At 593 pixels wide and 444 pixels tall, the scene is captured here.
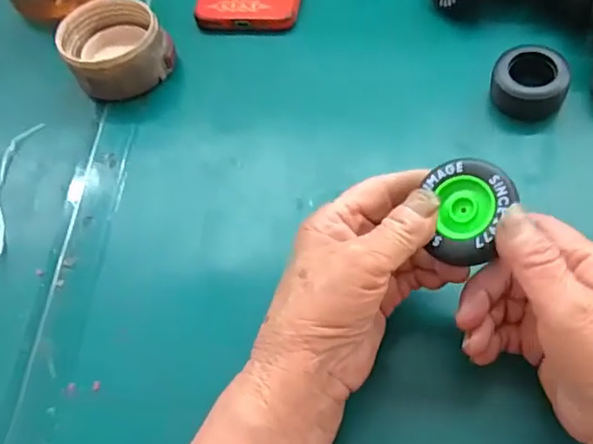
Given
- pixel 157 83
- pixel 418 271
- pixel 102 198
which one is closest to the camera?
pixel 418 271

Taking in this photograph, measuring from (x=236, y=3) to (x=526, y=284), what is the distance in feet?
1.07

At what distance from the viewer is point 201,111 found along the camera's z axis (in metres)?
0.42

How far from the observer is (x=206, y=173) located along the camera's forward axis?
390mm

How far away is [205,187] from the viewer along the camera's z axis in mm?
383

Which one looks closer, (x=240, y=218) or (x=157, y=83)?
(x=240, y=218)

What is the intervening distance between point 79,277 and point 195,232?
0.07 metres

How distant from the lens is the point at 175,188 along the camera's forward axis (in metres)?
0.39

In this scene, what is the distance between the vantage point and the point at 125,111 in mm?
434

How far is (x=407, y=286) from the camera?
0.30 m

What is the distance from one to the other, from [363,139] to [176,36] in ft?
0.58

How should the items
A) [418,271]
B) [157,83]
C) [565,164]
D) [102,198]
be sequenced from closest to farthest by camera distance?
[418,271] → [565,164] → [102,198] → [157,83]

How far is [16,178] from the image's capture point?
0.41 m

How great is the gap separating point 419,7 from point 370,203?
0.23 metres

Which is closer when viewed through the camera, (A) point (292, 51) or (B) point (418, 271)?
(B) point (418, 271)

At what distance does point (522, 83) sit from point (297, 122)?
0.15 m

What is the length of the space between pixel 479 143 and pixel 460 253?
13.6 centimetres

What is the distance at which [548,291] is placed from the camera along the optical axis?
0.728 ft

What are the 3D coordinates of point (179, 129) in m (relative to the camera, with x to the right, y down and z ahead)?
(-0.078, -0.062, 0.418)

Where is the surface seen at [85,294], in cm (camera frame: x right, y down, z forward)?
(-12.0, 4.4, 35.1)

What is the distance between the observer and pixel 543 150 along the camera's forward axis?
35.5cm

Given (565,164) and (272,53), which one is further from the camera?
(272,53)

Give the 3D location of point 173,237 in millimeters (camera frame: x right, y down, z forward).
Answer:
(-73, 11, 365)
